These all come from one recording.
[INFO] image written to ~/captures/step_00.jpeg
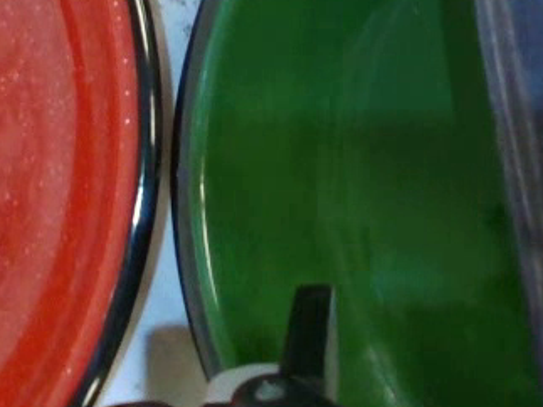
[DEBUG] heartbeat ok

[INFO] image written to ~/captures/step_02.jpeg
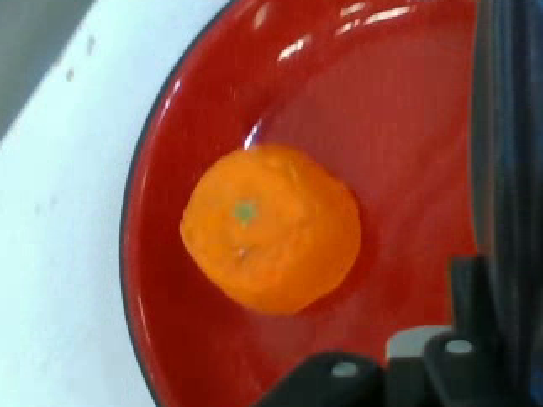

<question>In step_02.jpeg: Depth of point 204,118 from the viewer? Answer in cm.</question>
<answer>40.6</answer>
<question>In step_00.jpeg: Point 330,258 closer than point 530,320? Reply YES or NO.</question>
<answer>NO</answer>
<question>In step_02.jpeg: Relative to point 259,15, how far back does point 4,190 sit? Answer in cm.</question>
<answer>6.5</answer>
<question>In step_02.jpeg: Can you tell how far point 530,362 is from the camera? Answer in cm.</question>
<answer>14.3</answer>
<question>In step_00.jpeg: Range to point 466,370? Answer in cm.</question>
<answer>22.6</answer>
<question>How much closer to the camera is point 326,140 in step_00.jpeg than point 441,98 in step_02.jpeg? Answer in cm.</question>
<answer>17.4</answer>
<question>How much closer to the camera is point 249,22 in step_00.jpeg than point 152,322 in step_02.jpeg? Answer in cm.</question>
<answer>16.6</answer>
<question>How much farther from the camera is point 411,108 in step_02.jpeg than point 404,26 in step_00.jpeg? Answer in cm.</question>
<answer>17.9</answer>
